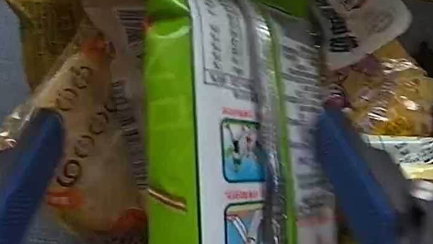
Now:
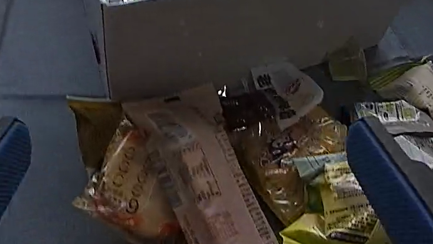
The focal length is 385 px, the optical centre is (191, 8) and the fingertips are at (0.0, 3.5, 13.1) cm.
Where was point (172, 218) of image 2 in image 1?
[138, 204]
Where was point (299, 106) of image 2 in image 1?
[365, 34]
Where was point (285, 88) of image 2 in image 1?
out of view
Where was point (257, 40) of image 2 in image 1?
out of view
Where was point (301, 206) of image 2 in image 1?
[332, 242]
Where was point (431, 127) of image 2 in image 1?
out of view
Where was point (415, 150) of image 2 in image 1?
out of view
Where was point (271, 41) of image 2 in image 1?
out of view
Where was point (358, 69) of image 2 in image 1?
out of view
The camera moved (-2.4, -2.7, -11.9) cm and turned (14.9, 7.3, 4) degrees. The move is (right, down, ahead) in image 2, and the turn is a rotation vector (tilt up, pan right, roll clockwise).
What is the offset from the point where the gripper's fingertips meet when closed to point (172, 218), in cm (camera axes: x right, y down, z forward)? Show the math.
Same point in image 1: (138, 204)
Lens distortion: large, but it has little effect on this depth
With the camera's turn undone = (138, 204) rotated by (-14.9, -7.3, -4) degrees = (92, 368)
Parallax in y = 368 − 218 = 150 px
Pixels from centre = 368 − 8 = 360 px
Depth = (focal length × move down − pixels from centre × move ahead) ÷ parallax = (385 × (-2.7) − 360 × (-11.9)) ÷ 150 = (-1039.5 − (-4284)) ÷ 150 = 3244.5 ÷ 150 = 21.6 cm
Right of the camera ≈ -1.2 cm
Down from the camera ≈ 13.1 cm
From the fingertips = (right, down, depth) − fingertips = (-1.2, 13.1, 21.6) − (0.0, 3.5, 13.1) = (-1.2, 9.6, 8.5) cm
If I closed now, would that point be between the fingertips? no
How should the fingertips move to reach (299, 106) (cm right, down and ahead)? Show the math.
Same point in image 1: (365, 34)
Lens distortion: too large to triangulate
Depth by eye ≈ 26.8 cm
Right of the camera ≈ 7.9 cm
Down from the camera ≈ 7.2 cm
From the fingertips = (right, down, depth) − fingertips = (7.9, 7.2, 26.8) − (0.0, 3.5, 13.1) = (7.9, 3.7, 13.7) cm
If I closed now, would that point be between the fingertips? no
